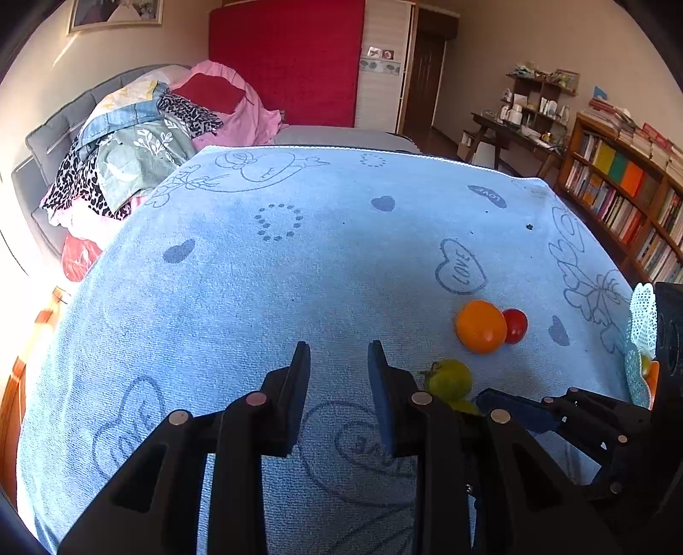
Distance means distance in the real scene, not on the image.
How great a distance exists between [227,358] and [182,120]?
1.151m

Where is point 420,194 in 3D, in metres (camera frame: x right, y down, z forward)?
(0.114, -0.123, 0.341)

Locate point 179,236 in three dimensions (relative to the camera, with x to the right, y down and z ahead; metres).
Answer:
(-0.163, -0.046, 0.232)

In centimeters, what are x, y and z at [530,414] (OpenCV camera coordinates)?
(11.5, 8.0, 11.1)

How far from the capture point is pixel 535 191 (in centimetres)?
44.4

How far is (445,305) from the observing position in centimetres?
20.5

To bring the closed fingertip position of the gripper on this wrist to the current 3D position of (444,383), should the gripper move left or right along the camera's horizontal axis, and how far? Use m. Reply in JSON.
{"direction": "right", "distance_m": 0.062}

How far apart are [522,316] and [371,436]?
0.483ft

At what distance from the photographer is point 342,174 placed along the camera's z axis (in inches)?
13.98

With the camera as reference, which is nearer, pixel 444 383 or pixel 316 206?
pixel 444 383

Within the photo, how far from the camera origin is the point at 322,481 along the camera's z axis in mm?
109

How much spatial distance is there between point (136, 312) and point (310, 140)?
174.7 centimetres

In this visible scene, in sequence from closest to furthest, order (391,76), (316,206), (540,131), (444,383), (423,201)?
(444,383) → (316,206) → (423,201) → (540,131) → (391,76)

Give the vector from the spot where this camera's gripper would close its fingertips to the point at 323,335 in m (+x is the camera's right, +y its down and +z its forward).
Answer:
(-0.010, 0.002, 0.044)

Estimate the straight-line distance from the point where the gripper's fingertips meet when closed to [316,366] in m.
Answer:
0.036

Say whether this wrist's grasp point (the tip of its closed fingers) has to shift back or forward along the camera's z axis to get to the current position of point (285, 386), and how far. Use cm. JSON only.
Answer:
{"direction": "back", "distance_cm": 4.3}

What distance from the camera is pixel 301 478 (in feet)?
0.357

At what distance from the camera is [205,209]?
26.7 cm

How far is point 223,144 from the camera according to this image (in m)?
0.978

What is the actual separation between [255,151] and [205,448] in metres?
0.463

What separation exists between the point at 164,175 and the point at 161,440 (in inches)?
34.95

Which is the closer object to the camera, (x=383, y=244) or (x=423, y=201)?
(x=383, y=244)

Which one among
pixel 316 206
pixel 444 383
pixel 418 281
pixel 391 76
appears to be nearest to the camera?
pixel 444 383

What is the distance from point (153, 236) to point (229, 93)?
165.3 centimetres

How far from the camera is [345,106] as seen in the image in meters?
2.432

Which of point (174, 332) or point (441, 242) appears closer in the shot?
point (174, 332)

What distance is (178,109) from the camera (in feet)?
2.716
